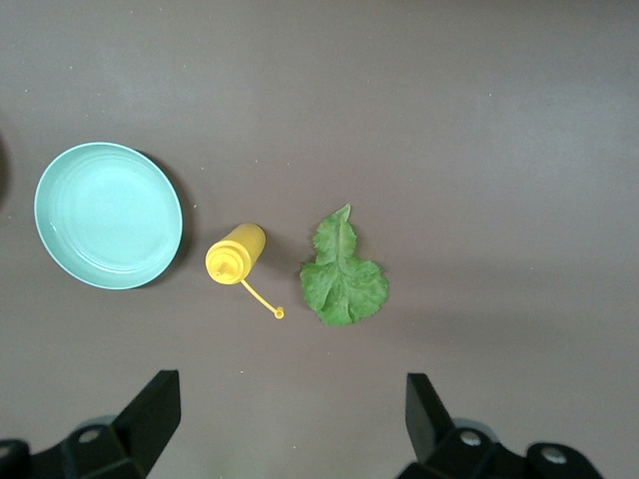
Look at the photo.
Input: how far behind the spot at column 450, row 460, depth-wise, is the spot at column 355, row 305? Reply in plain English.
Output: Estimated 452 mm.
Input: Find the depth of the spot at column 497, row 369. Reply in plain English.
Output: Looks like 575 mm.
Input: Could you check if the spot at column 17, row 199 is closer to the camera than 820 mm?
Output: Yes
Input: In this photo, does the spot at column 491, row 157 lie less than 700 mm from the point the shot was taken from?
Output: Yes
Input: At what distance from the camera does the spot at column 219, row 148 appear? Reply in plain English.
Output: Close to 516 mm.
